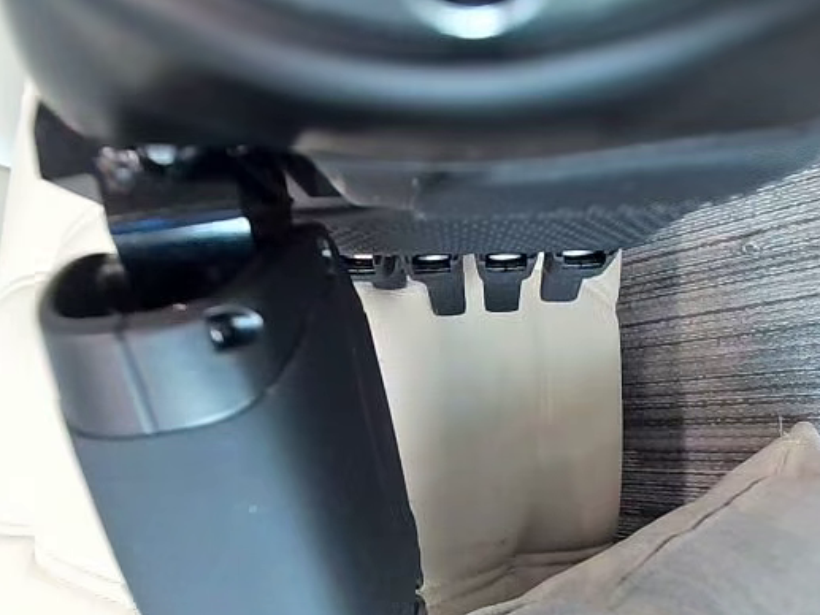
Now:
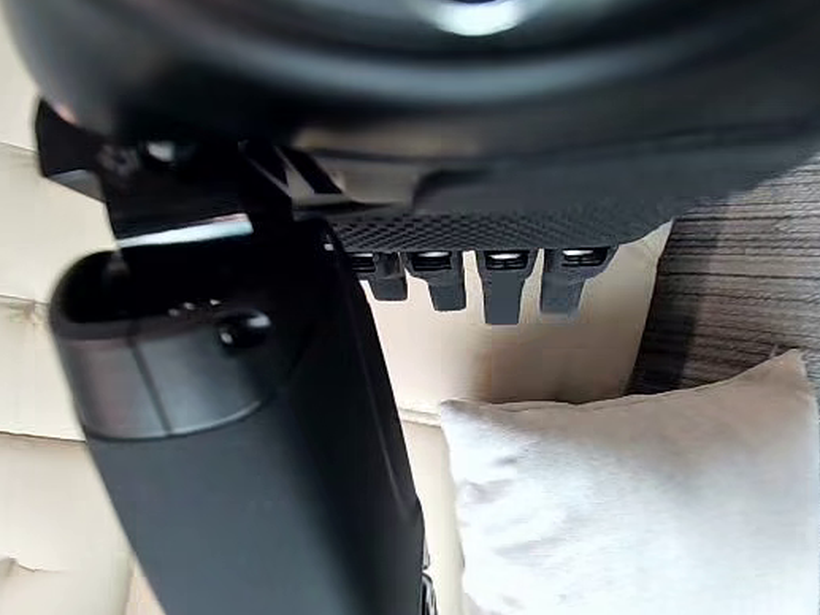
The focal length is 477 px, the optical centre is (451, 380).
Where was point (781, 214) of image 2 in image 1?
[749, 229]
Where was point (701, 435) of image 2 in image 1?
[792, 556]
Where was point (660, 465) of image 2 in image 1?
out of view
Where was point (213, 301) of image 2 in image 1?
on the gripper
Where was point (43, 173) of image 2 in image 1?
on the gripper
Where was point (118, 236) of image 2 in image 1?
on the gripper
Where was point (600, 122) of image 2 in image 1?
on the gripper
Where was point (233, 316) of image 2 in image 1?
on the gripper
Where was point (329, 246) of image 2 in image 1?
on the gripper
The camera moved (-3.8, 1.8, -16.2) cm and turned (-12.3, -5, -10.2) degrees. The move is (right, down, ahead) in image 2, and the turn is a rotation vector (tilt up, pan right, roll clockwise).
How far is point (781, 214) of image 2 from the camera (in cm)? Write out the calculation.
Match in image 1: (749, 229)
Lens distortion: small
Corrected for the turn = (749, 229) rotated by (12.3, 5, 10.2) degrees = (877, 163)
Shift in x = 877 - 781 = 96 px
Pixels from centre = 877 - 451 = 426 px
Depth = (focal length * move right - pixels from centre * move ahead) / shift = (477 * (-3.8) - 426 * (-16.2)) / 96 = (-1812.6 - (-6901.2)) / 96 = 5088.6 / 96 = 53.0 cm
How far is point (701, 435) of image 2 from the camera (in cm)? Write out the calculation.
Match in image 1: (792, 556)
Lens distortion: small
Corrected for the turn = (792, 556) rotated by (12.3, 5, 10.2) degrees = (804, 514)
Shift in x = 804 - 701 = 103 px
Pixels from centre = 804 - 451 = 353 px
Depth = (focal length * move right - pixels from centre * move ahead) / shift = (477 * (-3.8) - 353 * (-16.2)) / 103 = (-1812.6 - (-5718.6)) / 103 = 3906 / 103 = 37.9 cm
